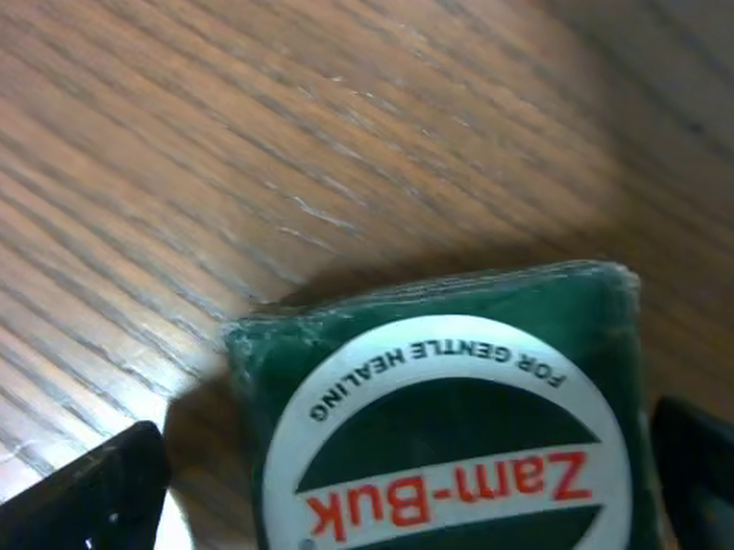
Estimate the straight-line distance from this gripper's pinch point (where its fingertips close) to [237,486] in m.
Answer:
0.033

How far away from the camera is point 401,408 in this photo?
7.7cm

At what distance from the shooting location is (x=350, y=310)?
0.260 feet

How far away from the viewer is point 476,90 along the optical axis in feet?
0.330

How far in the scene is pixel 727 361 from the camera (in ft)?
0.319

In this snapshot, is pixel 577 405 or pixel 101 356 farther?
pixel 101 356

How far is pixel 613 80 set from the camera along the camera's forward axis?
99 mm

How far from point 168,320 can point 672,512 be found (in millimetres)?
103

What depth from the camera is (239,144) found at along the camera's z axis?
0.338ft

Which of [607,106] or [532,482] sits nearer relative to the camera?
[532,482]

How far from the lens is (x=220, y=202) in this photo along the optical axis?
0.103 m

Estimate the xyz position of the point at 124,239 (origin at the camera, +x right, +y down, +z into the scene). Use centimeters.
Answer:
(-5.0, -0.7, 10.4)

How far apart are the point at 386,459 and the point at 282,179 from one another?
0.058m

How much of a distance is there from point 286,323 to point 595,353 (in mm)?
50

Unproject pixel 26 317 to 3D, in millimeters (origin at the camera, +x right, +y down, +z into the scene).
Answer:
(-70, 9, 105)

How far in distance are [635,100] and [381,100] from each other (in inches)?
2.06

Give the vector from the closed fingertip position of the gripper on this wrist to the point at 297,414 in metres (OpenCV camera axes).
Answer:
(-0.015, -0.012, -0.016)

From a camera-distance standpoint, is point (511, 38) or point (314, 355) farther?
point (511, 38)

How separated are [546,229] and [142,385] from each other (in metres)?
0.088

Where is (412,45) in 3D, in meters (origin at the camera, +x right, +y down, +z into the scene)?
(0.009, -0.047, 0.102)

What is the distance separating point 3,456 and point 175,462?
0.035 metres

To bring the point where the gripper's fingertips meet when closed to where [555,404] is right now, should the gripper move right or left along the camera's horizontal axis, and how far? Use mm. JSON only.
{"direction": "right", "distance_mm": 25}

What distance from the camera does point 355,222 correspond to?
4.00 inches

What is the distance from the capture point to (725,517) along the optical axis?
0.079 metres
